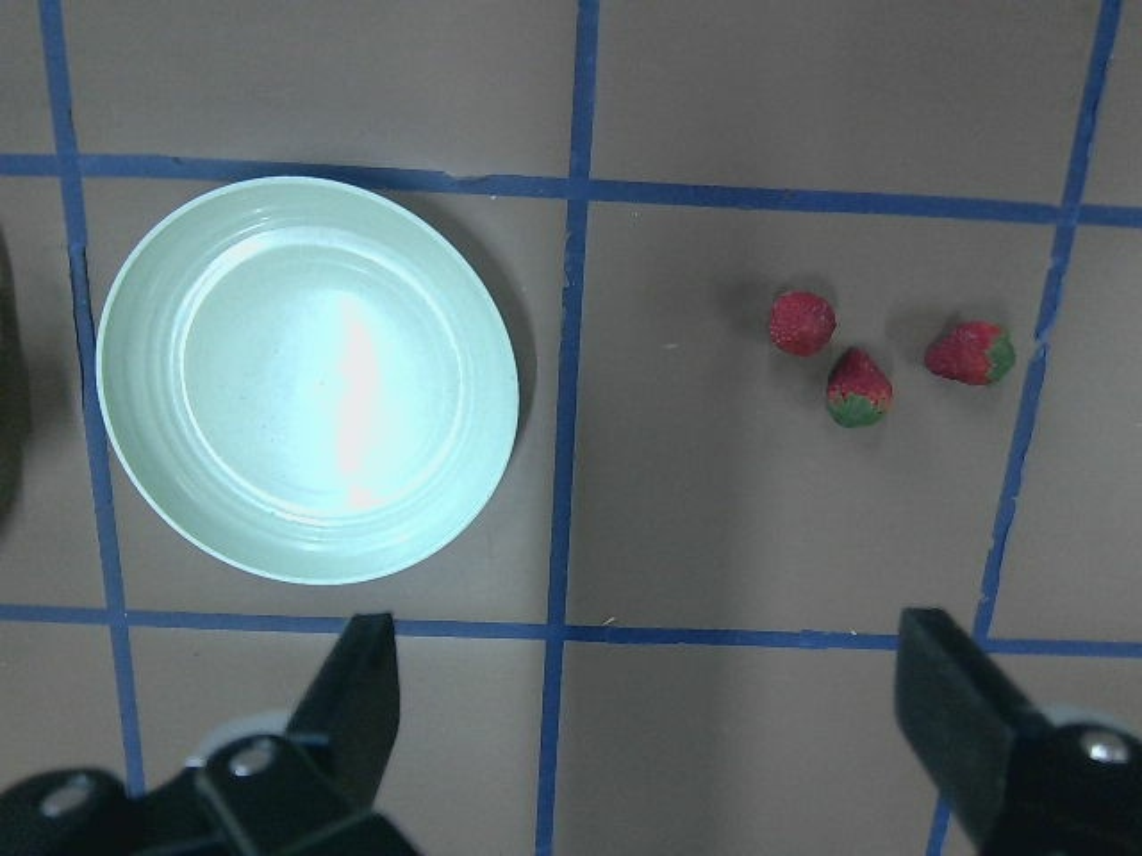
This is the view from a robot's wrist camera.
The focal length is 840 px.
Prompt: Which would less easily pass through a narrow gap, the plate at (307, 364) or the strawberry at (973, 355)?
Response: The plate.

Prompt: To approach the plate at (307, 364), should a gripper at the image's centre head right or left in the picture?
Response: Left.

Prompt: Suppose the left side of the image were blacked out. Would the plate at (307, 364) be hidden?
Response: Yes.

